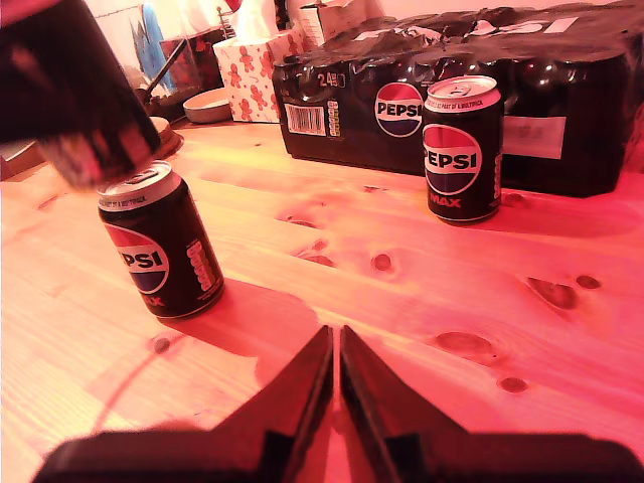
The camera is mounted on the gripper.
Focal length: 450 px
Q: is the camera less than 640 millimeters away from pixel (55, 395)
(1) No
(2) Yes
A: 2
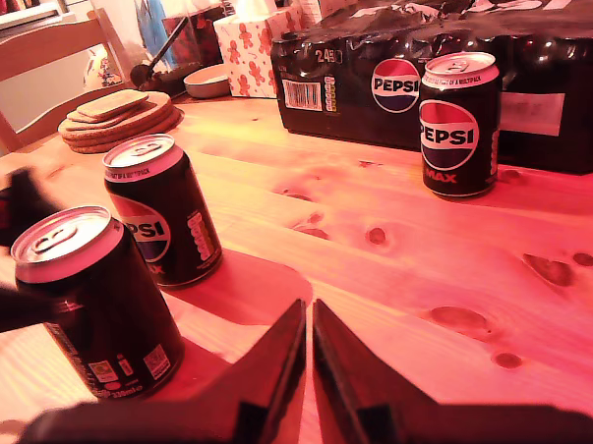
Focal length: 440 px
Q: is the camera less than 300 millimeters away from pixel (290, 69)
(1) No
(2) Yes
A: 1
